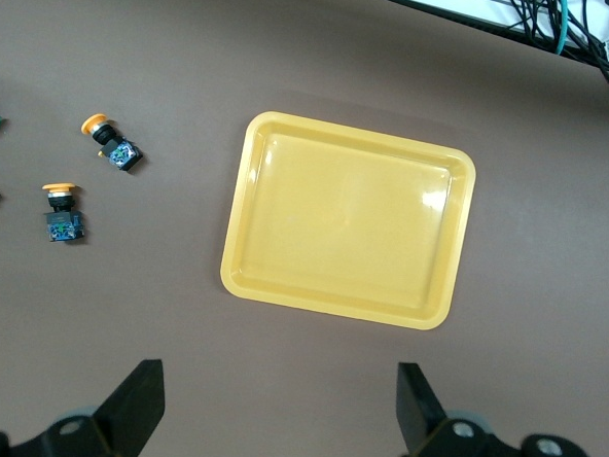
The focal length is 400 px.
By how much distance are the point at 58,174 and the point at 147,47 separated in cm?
22.5

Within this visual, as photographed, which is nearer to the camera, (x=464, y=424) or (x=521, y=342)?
(x=464, y=424)

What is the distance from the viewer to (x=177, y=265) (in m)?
0.587

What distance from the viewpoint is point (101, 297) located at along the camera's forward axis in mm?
586

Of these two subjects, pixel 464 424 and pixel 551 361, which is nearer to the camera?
pixel 464 424

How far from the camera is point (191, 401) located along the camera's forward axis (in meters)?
0.594

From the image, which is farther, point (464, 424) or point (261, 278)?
point (261, 278)

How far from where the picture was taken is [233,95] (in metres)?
0.581

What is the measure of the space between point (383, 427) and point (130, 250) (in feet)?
1.519

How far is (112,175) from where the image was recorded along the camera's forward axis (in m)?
0.581

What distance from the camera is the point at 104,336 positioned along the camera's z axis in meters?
0.588

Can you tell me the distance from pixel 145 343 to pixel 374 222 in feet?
1.258

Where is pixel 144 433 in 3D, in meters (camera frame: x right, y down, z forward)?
(-0.054, 0.069, 0.135)

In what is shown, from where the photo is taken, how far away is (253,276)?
1.934ft

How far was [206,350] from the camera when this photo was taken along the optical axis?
59.2cm

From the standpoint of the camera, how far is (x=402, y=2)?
0.590m

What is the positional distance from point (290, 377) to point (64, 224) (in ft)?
1.278

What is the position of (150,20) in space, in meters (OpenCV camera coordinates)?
(-0.223, -0.302, 0.573)

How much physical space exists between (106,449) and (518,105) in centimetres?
66.3

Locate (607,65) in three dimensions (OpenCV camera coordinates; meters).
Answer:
(0.461, -0.248, 0.592)

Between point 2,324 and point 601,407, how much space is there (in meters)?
0.915
